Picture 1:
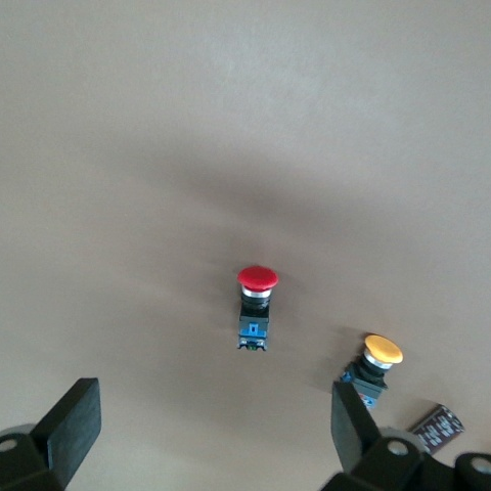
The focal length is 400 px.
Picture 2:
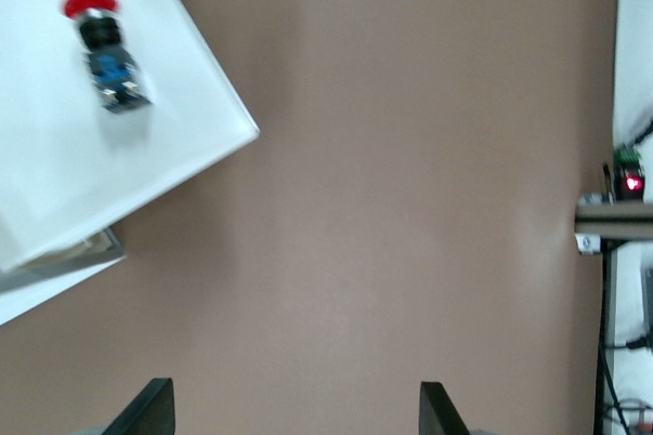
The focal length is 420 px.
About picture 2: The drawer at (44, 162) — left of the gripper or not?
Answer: yes
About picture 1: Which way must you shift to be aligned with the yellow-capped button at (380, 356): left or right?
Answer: right
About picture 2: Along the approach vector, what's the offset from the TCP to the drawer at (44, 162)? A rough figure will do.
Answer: 18 cm
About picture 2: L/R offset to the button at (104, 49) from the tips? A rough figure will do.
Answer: left: 15 cm
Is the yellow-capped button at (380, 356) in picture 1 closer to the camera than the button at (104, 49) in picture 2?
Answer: no
